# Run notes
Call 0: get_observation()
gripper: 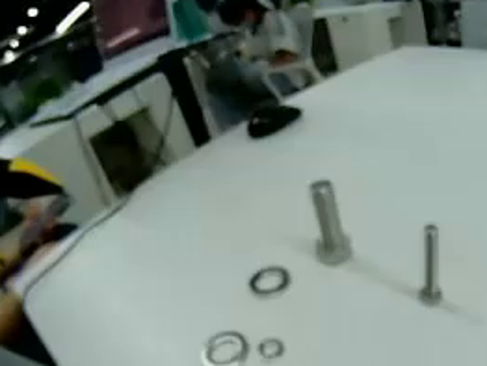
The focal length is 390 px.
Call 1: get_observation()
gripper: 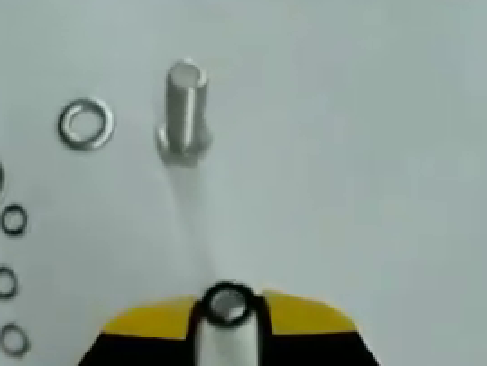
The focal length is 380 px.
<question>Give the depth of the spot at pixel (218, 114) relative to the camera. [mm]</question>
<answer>Roughly 236 mm.</answer>
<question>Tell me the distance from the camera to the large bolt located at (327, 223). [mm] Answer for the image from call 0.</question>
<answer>Around 305 mm.</answer>
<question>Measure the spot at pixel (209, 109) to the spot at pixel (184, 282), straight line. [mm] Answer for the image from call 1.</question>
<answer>Estimated: 107 mm.</answer>
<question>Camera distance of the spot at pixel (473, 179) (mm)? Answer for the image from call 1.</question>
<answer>254 mm or so.</answer>
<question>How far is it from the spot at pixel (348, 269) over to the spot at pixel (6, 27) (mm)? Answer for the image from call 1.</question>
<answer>Roughly 292 mm.</answer>
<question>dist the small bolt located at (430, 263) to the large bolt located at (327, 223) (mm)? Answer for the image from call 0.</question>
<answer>The distance is about 91 mm.</answer>
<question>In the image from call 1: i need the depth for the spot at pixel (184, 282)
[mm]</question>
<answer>About 196 mm from the camera.</answer>
